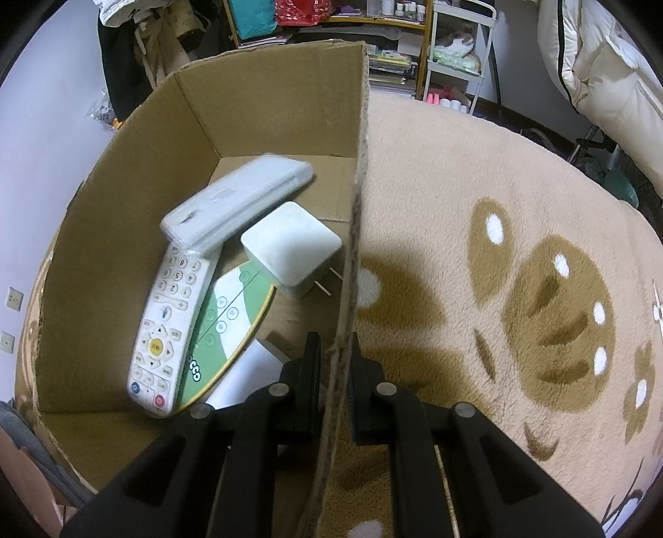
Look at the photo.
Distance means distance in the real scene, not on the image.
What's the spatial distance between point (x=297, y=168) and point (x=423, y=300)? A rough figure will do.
5 inches
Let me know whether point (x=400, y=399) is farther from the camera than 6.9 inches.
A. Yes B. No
B. No
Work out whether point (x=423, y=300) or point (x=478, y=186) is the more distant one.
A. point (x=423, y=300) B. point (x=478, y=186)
B. point (x=478, y=186)
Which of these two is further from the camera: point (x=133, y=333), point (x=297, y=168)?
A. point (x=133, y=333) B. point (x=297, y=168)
B. point (x=297, y=168)
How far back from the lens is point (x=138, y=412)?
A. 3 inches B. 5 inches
B. 5 inches
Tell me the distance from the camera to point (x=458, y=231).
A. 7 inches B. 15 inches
A. 7 inches
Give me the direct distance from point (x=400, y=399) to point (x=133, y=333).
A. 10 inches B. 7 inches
B. 7 inches
